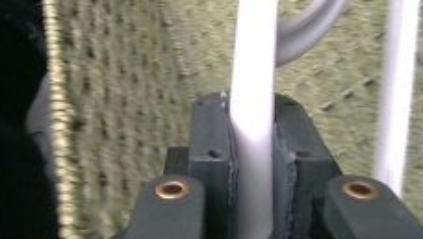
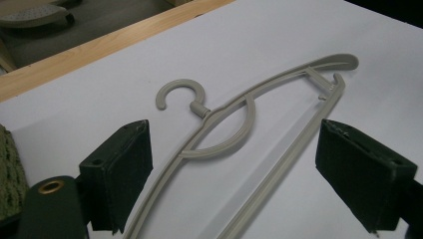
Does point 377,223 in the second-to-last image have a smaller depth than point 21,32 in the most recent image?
yes

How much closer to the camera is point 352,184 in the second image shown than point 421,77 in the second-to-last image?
124 mm

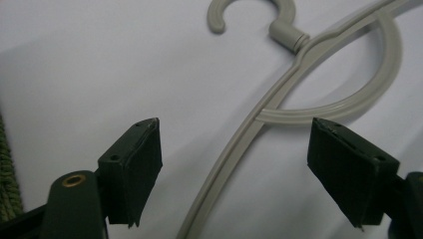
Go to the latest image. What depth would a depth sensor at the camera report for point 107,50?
about 160 mm

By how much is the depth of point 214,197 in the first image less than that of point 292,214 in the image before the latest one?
122 mm

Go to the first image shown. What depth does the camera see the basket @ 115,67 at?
about 212 mm

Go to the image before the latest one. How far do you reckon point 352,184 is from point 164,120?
about 221 mm

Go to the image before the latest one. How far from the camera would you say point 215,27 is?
about 390 mm

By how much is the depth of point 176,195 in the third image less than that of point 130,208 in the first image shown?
45 mm

